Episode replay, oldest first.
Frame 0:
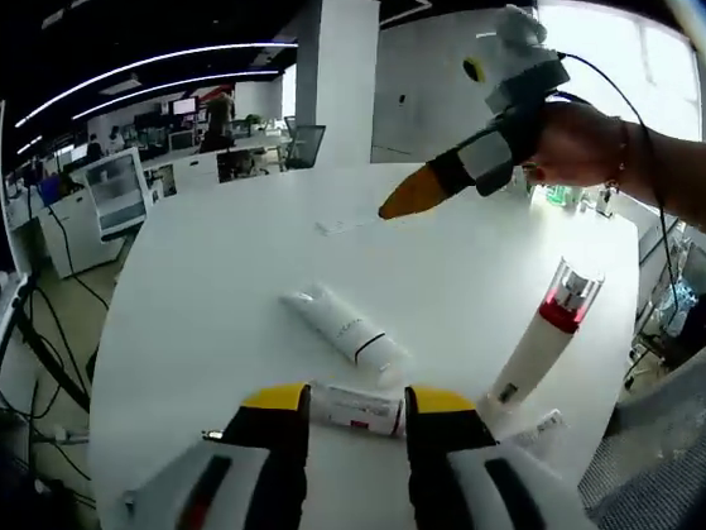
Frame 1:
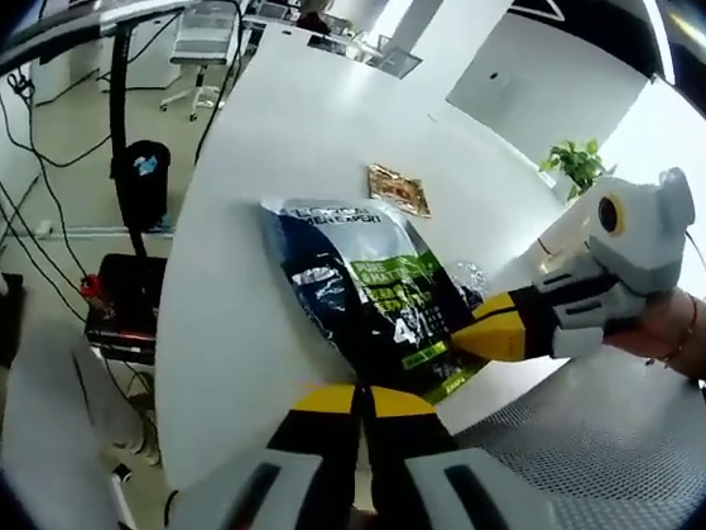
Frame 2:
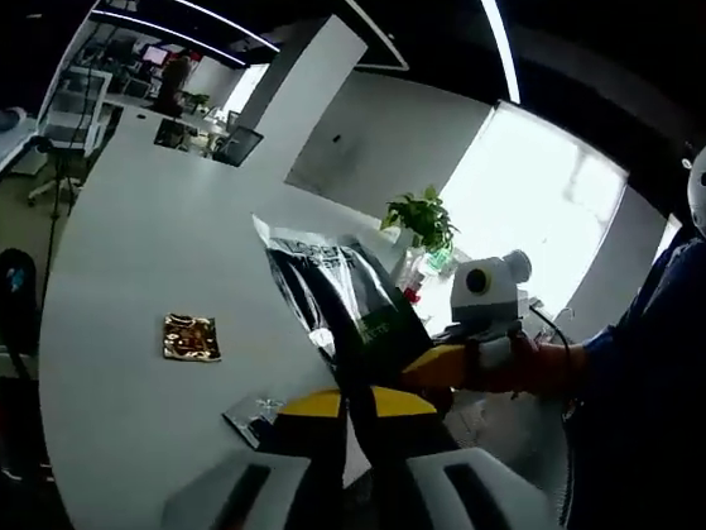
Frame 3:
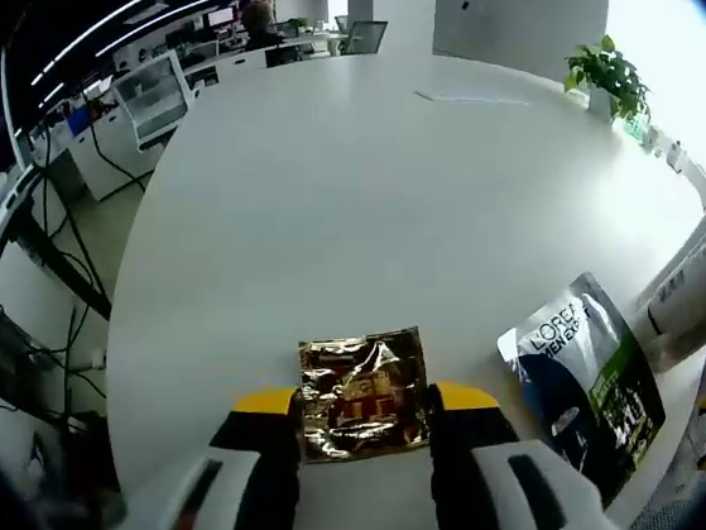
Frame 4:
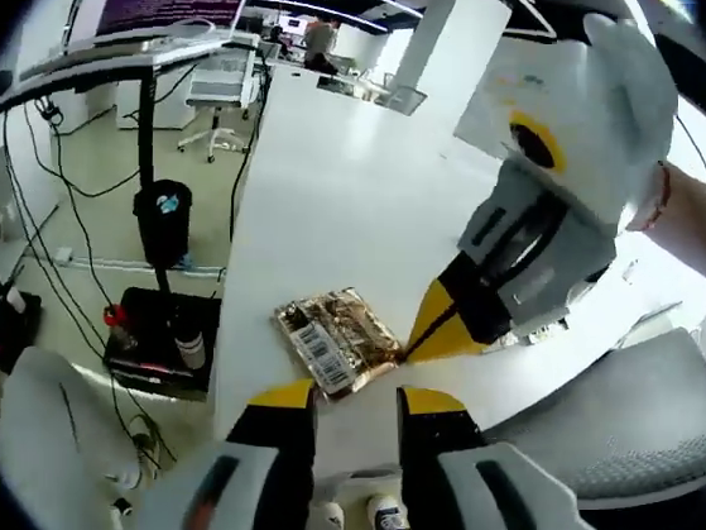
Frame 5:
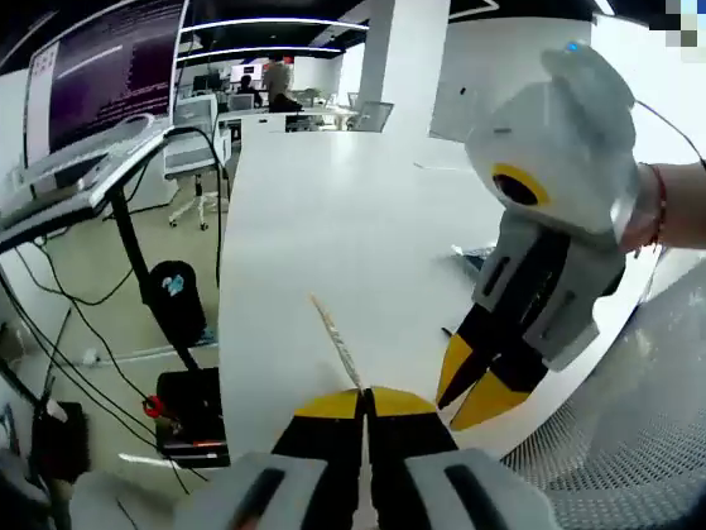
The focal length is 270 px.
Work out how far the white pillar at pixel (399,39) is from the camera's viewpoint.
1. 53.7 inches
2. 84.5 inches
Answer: 2. 84.5 inches
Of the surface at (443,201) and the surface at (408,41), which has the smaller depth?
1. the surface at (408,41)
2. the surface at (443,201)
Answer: 2. the surface at (443,201)
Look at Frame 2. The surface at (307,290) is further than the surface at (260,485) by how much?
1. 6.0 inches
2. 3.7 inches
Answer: 2. 3.7 inches
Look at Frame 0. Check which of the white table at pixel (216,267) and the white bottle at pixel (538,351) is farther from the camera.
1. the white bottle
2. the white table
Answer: 2. the white table
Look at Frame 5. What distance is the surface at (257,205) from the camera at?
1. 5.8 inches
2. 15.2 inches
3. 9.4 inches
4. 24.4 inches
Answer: 2. 15.2 inches
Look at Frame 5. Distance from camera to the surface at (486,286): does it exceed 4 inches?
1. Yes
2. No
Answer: 1. Yes
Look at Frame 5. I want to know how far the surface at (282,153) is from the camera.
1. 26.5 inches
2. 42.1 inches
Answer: 1. 26.5 inches
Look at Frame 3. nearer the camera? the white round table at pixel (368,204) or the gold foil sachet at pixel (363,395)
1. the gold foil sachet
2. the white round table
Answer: 1. the gold foil sachet
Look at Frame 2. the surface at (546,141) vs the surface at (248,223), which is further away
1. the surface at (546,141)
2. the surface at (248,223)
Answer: 1. the surface at (546,141)
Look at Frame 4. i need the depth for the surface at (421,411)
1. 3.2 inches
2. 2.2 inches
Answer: 1. 3.2 inches
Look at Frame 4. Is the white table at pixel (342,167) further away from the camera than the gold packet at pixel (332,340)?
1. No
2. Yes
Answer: 2. Yes
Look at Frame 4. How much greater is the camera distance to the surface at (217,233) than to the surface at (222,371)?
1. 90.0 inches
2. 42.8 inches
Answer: 2. 42.8 inches
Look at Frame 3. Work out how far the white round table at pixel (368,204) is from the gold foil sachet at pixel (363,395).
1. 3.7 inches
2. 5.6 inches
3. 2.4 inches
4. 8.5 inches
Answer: 2. 5.6 inches
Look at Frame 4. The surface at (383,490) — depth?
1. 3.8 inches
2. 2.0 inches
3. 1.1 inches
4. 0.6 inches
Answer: 1. 3.8 inches
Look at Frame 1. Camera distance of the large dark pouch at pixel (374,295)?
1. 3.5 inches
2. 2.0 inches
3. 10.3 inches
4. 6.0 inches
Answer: 4. 6.0 inches
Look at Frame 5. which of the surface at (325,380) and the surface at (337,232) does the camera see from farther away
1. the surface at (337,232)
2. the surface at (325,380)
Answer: 1. the surface at (337,232)
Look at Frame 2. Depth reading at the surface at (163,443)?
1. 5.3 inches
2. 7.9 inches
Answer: 1. 5.3 inches
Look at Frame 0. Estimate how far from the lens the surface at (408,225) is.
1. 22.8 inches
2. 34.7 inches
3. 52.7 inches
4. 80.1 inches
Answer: 1. 22.8 inches
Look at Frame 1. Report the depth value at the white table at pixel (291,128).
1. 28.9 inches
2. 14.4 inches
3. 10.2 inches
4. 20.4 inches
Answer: 3. 10.2 inches
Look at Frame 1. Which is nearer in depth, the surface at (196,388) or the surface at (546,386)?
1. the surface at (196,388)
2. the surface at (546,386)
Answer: 1. the surface at (196,388)
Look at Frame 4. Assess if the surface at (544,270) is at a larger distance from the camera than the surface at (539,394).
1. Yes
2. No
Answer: 2. No
